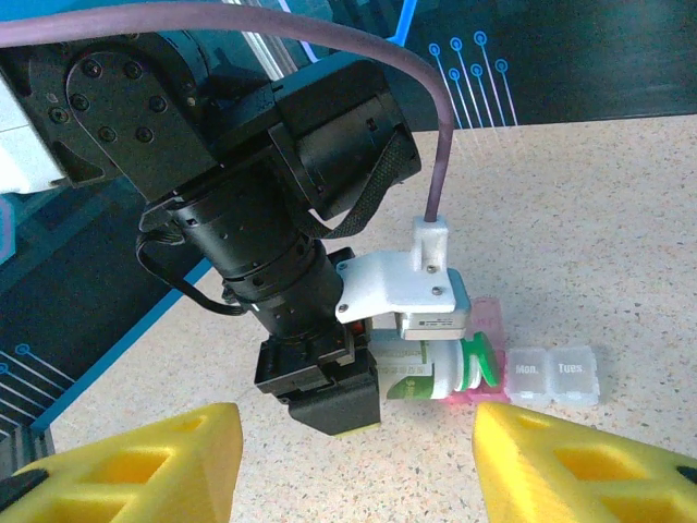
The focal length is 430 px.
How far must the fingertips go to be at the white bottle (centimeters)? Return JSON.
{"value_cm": 19.7}
